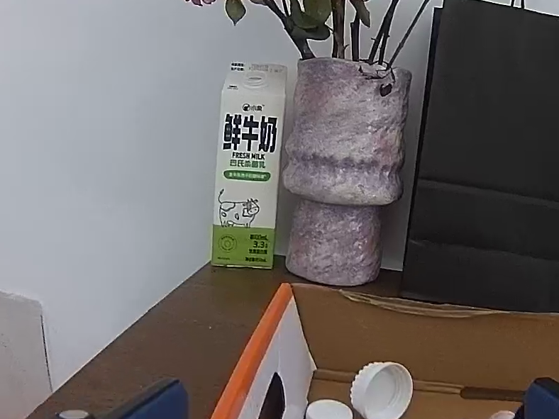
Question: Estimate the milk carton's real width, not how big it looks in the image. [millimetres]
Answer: I'd say 71 mm.

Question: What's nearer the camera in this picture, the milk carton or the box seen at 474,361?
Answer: It's the box.

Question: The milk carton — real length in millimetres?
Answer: Approximately 234 mm.

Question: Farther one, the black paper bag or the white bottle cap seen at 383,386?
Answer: The black paper bag, by depth.

